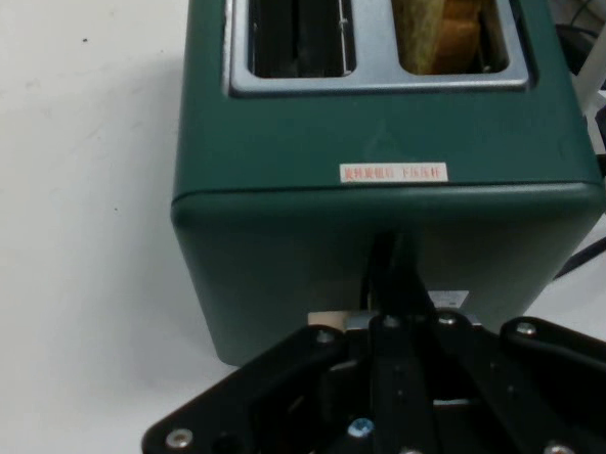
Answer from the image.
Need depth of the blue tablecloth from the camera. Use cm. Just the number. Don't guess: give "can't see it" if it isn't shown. can't see it
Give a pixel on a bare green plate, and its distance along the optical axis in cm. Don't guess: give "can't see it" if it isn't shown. can't see it
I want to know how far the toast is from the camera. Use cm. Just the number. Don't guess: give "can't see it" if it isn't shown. 21.8
